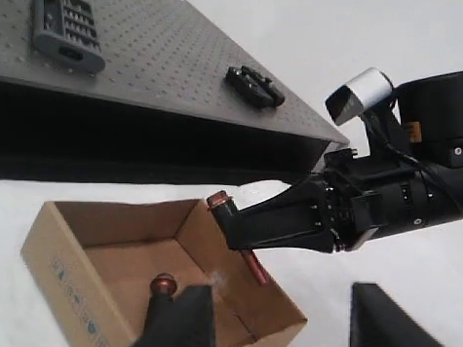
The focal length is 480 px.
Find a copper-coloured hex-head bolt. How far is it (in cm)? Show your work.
Pixel: (164, 284)
Edges: (151, 281), (177, 285)
Size in pixels = √((177 - 151)² + (285 - 281)²) = 26 px
Actual size ≈ 2.0 cm
Distance = focal length × actual size / size in pixels = 480 × 2.0 / 26 = 36.9 cm
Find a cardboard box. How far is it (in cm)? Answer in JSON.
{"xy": [108, 293], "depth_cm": 28.5}
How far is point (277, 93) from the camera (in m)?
0.806
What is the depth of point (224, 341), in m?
0.379
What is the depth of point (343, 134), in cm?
94.3
